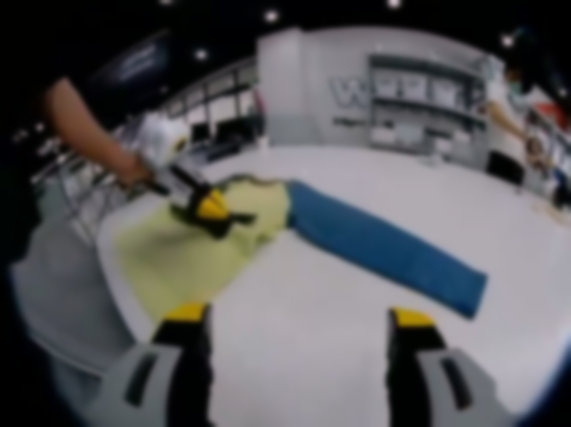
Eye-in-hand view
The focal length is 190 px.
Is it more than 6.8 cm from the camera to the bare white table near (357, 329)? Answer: yep
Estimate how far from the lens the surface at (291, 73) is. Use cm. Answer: around 209.3 cm
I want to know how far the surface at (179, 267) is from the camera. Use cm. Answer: around 21.5 cm
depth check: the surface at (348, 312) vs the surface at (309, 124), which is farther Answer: the surface at (309, 124)
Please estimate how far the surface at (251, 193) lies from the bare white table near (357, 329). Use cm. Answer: around 36.7 cm
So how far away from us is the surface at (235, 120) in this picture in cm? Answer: around 312.8 cm
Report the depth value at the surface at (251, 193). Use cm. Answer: around 42.9 cm
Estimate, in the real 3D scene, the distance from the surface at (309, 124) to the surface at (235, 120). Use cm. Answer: around 245.3 cm
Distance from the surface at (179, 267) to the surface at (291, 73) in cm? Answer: around 291.0 cm
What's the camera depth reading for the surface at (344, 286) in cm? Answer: around 18.3 cm
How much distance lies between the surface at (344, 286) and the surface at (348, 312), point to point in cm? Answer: around 3.2 cm
